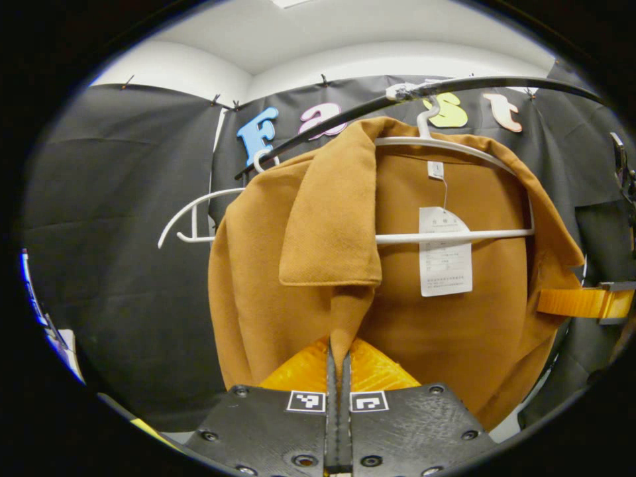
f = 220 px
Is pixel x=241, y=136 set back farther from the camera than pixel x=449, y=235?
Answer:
Yes
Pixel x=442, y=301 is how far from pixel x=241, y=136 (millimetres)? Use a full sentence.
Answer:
The real-world distance between pixel x=241, y=136 and pixel x=442, y=301 is approximately 1125 millimetres.
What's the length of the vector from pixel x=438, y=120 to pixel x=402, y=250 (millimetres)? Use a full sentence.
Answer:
Taking depth into account, pixel x=438, y=120 and pixel x=402, y=250 are 794 millimetres apart.
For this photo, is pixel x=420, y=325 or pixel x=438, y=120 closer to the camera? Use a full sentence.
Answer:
Of pixel x=420, y=325 and pixel x=438, y=120, the shallower in depth is pixel x=420, y=325.
